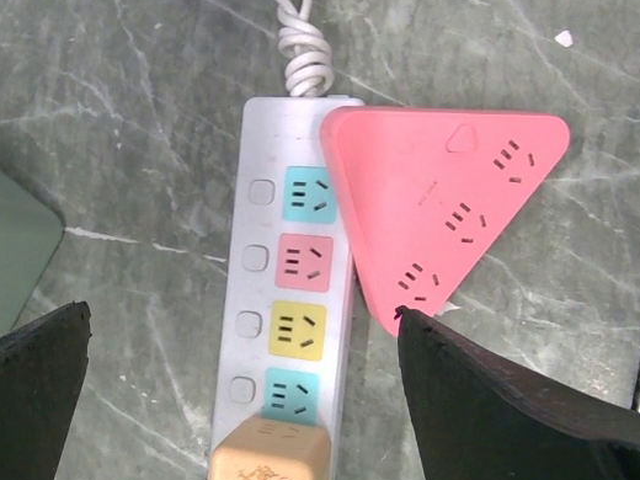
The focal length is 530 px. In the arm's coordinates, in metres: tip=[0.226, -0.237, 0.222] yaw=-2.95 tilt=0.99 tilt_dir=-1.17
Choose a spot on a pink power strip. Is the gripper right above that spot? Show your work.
Pink power strip: pixel (440, 171)
Going straight down, the gripper lands at: (340, 305)
Error right in the image ≈ 0.057 m
Error up in the image ≈ 0.073 m
Image right, in the arm's axes = (cos(yaw), sin(yaw)) = (cos(-2.95), sin(-2.95)) = (-0.982, -0.190)
Image up, in the arm's axes = (-sin(yaw), cos(yaw)) = (0.190, -0.982)
Move = error right · image right + error up · image up = 0.057 · (-0.982, -0.190) + 0.073 · (0.190, -0.982) = (-0.042, -0.083) m
Goal = tip + move = (0.226, -0.237) + (-0.042, -0.083) = (0.184, -0.320) m
Distance to move = √((-0.042)² + (-0.083)²) = 0.093 m
Lined up (within 0.02 m)? 0.093 ≥ 0.02, so no
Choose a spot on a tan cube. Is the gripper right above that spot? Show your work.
Tan cube: pixel (270, 460)
Going straight down, the gripper lands at: (340, 305)
Error right in the image ≈ -0.026 m
Error up in the image ≈ -0.078 m
Image right, in the arm's axes = (cos(yaw), sin(yaw)) = (cos(-2.95), sin(-2.95)) = (-0.982, -0.190)
Image up, in the arm's axes = (-sin(yaw), cos(yaw)) = (0.190, -0.982)
Move = error right · image right + error up · image up = -0.026 · (-0.982, -0.190) + (-0.078) · (0.190, -0.982) = (0.011, 0.082) m
Goal = tip + move = (0.226, -0.237) + (0.011, 0.082) = (0.237, -0.155) m
Distance to move = √(0.011² + 0.082²) = 0.083 m
Lined up (within 0.02 m)? 0.083 ≥ 0.02, so no
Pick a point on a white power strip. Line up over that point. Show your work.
White power strip: pixel (288, 294)
Going straight down, the gripper lands at: (340, 305)
Error right in the image ≈ -0.031 m
Error up in the image ≈ 0.006 m
Image right, in the arm's axes = (cos(yaw), sin(yaw)) = (cos(-2.95), sin(-2.95)) = (-0.982, -0.190)
Image up, in the arm's axes = (-sin(yaw), cos(yaw)) = (0.190, -0.982)
Move = error right · image right + error up · image up = -0.031 · (-0.982, -0.190) + 0.006 · (0.190, -0.982) = (0.032, 0.000) m
Goal = tip + move = (0.226, -0.237) + (0.032, 0.000) = (0.258, -0.237) m
Distance to move = √(0.032² + 0.000²) = 0.032 m
Lined up to begin with (within 0.02 m)? 0.032 ≥ 0.02, so no
